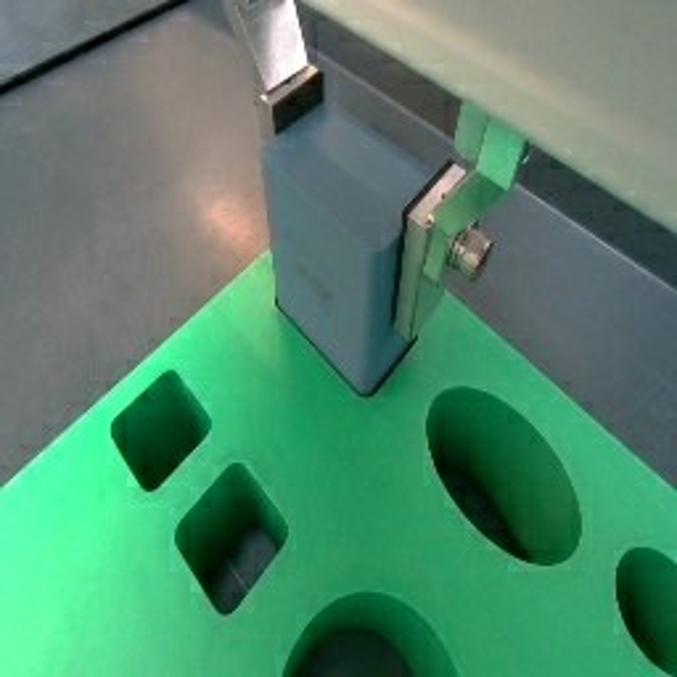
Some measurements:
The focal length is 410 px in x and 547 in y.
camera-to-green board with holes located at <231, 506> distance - 6.0 inches
